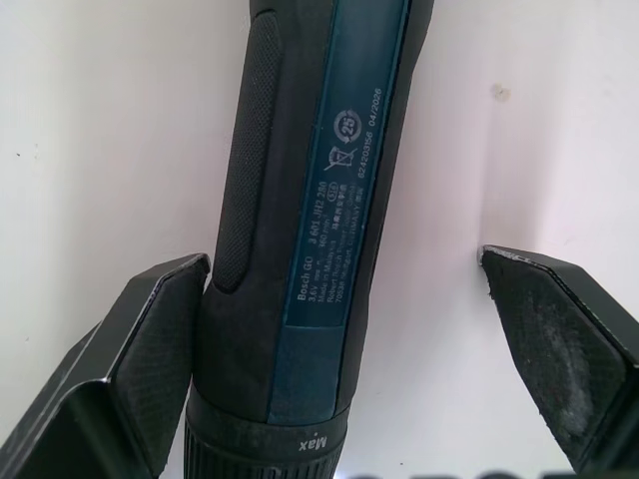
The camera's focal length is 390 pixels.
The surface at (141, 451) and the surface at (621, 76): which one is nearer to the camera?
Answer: the surface at (141, 451)
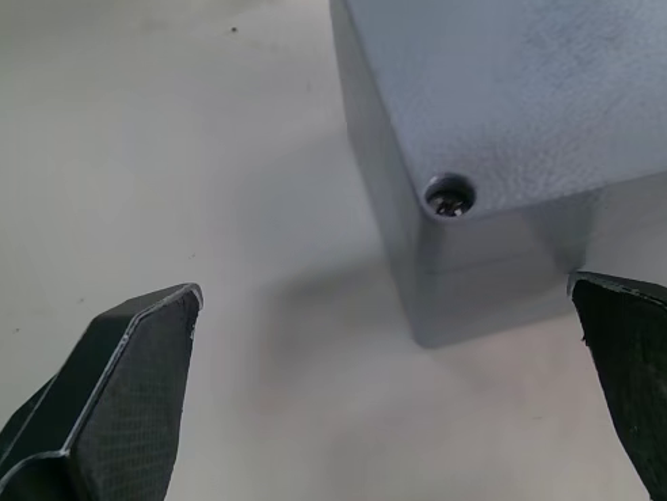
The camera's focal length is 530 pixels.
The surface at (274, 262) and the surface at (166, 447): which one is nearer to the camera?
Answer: the surface at (166, 447)
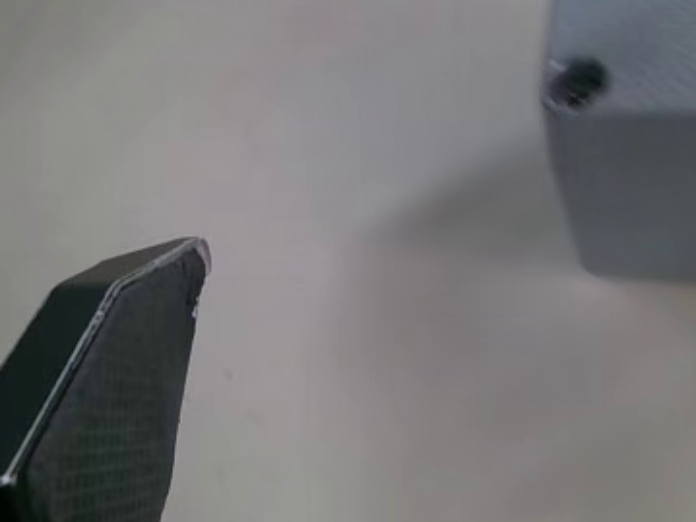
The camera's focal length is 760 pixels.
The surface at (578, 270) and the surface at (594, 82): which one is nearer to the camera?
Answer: the surface at (594, 82)
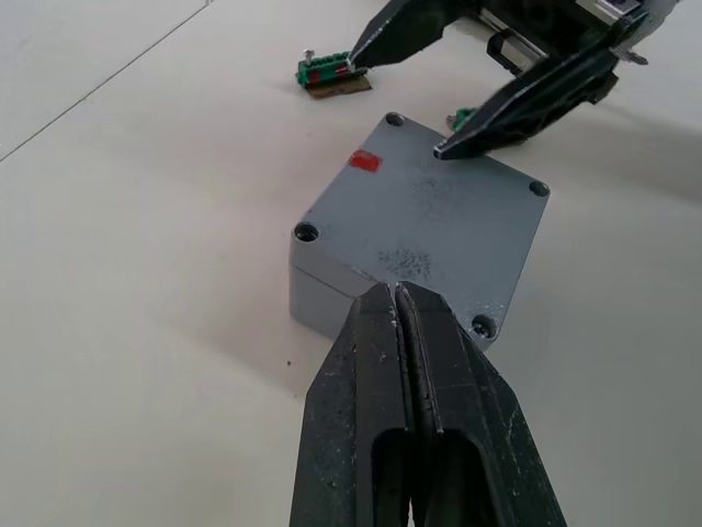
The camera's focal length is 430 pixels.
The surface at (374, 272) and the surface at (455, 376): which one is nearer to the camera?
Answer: the surface at (455, 376)
